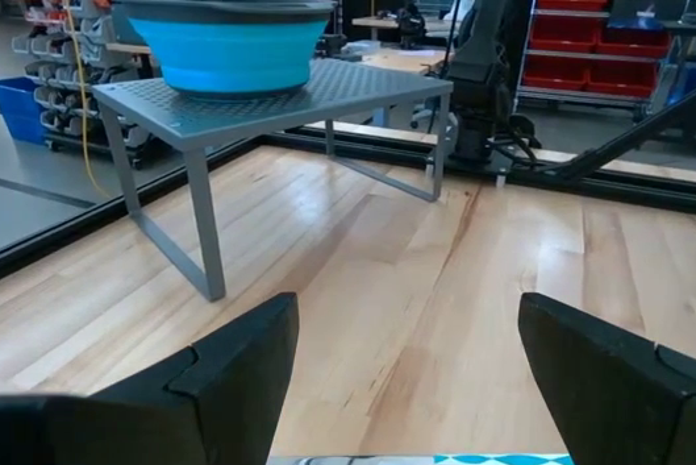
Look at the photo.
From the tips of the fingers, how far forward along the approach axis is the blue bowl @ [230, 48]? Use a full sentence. The remaining forward travel before the fingers are even with the blue bowl @ [230, 48] is 28.0 centimeters.
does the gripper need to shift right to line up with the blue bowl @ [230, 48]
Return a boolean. False
